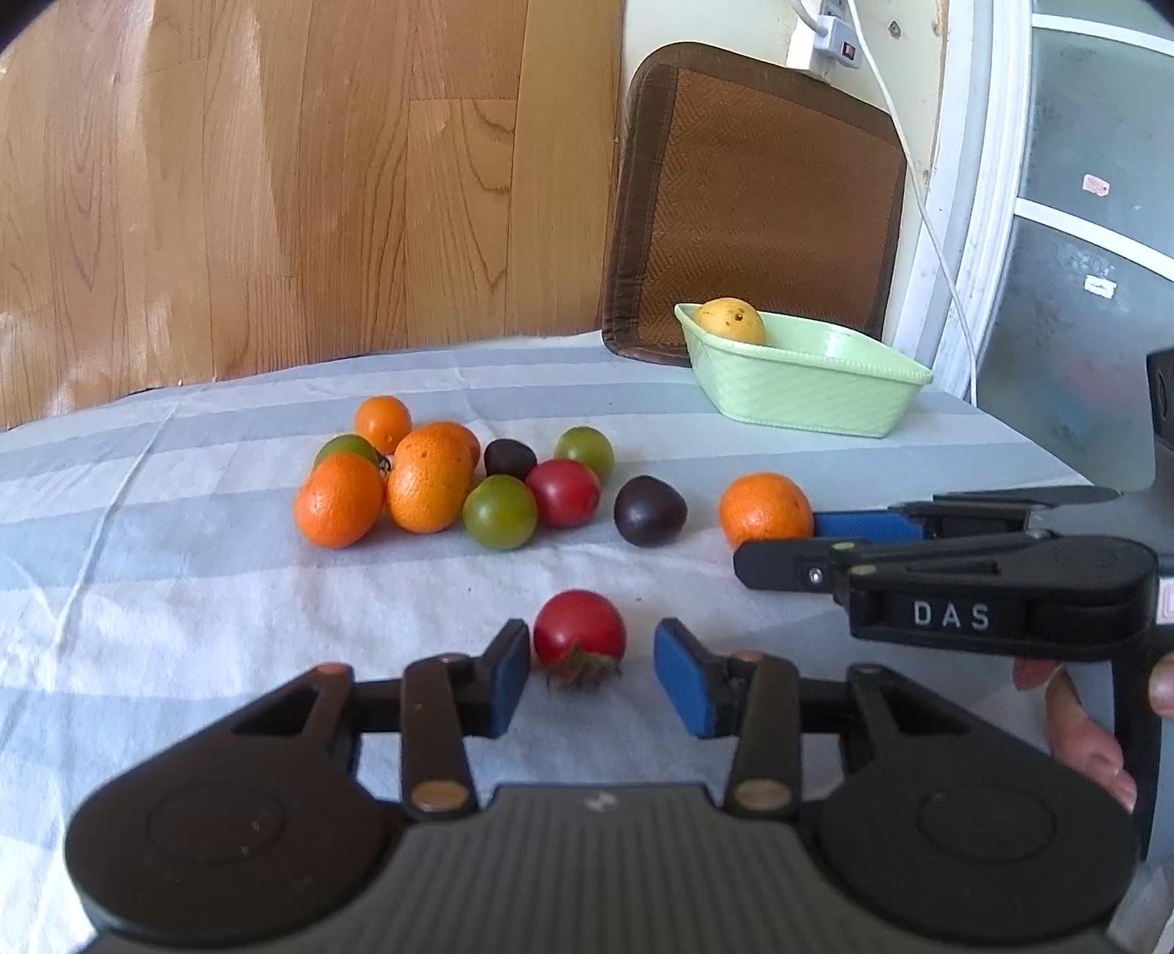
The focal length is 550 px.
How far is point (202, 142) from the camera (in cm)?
27.9
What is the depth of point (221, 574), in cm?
17.8
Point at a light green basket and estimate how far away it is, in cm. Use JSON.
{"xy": [817, 376], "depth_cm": 31.7}
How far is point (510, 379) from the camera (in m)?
0.389
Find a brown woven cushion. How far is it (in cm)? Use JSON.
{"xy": [764, 183], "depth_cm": 46.0}
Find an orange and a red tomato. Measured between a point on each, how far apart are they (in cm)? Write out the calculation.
Orange: at (760, 505), depth ≈ 20.4 cm
Red tomato: at (564, 488), depth ≈ 21.7 cm
Offset in the image plane ≈ 7.6 cm
Depth offset = 21.7 − 20.4 = 1.3 cm
Straight-line distance = √(offset in the image plane² + depth offset²) = √(7.6² + 1.3²) = 7.7 cm
